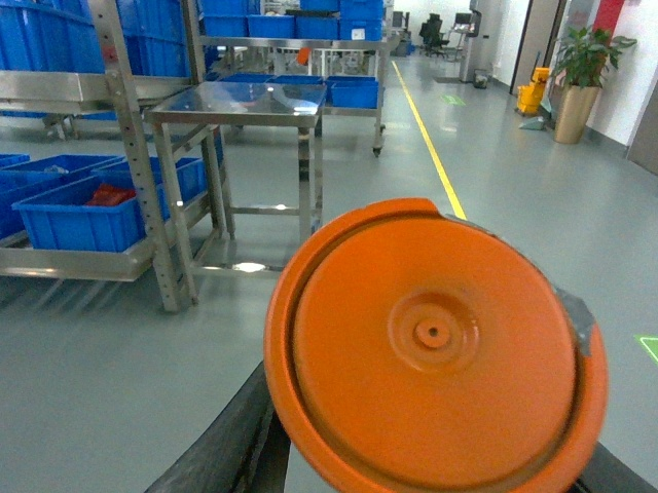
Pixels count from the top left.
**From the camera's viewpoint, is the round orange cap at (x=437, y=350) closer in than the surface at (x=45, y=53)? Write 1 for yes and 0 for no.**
1

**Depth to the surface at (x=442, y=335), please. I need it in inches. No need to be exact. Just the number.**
3

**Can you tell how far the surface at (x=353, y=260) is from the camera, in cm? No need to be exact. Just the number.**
7

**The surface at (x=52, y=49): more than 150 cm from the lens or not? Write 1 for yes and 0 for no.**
0

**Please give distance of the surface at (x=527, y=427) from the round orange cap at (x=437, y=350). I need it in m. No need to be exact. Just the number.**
0.02

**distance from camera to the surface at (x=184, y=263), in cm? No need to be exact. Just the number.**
159

